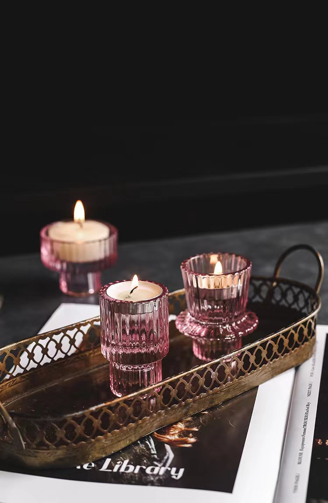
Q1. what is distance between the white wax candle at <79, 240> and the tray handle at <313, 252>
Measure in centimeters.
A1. Approx. 20.9 centimeters.

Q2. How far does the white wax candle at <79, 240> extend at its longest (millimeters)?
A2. Approx. 51 millimeters.

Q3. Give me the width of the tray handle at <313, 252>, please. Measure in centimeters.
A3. Approx. 3.8 centimeters.

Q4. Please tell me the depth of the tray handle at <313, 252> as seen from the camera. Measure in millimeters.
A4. Approx. 743 millimeters.

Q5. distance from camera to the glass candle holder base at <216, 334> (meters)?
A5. Approx. 0.669 meters.

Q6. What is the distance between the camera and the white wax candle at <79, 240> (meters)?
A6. Approx. 0.807 meters.

